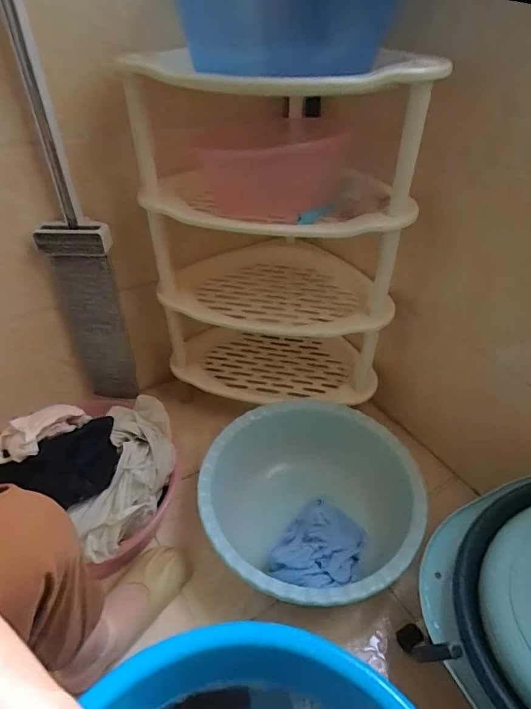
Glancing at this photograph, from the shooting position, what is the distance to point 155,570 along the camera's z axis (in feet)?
2.343

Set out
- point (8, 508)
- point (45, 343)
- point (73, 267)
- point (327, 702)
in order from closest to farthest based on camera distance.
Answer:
point (8, 508), point (327, 702), point (73, 267), point (45, 343)

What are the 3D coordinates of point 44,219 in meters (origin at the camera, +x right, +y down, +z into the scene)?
(-0.374, -0.227, 0.731)

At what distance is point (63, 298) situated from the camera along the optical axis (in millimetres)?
814

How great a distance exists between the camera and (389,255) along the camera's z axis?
2.386 feet

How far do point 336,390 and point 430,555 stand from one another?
0.388 m

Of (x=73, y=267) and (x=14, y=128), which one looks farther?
(x=73, y=267)

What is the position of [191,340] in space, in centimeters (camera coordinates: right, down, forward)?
(-18.2, -3.5, 105.8)

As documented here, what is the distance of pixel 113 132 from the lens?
2.263ft

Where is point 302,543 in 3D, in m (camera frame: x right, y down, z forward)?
(0.059, 0.304, 0.695)

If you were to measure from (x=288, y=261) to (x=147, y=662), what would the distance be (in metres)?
0.780

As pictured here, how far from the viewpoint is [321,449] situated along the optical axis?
82.8 centimetres

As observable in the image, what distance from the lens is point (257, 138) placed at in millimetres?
871

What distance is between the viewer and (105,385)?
0.948m

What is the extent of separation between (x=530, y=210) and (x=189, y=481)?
813mm

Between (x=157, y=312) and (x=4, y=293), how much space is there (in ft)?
0.919

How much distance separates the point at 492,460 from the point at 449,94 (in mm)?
607

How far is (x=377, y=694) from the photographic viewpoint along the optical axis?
19.05 inches

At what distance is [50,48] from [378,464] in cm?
85.3

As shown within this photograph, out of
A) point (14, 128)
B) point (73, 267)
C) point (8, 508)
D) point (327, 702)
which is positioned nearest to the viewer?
point (8, 508)

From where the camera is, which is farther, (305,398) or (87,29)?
(305,398)

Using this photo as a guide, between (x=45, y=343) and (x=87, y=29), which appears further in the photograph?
(x=45, y=343)

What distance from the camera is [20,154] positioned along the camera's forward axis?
2.174ft
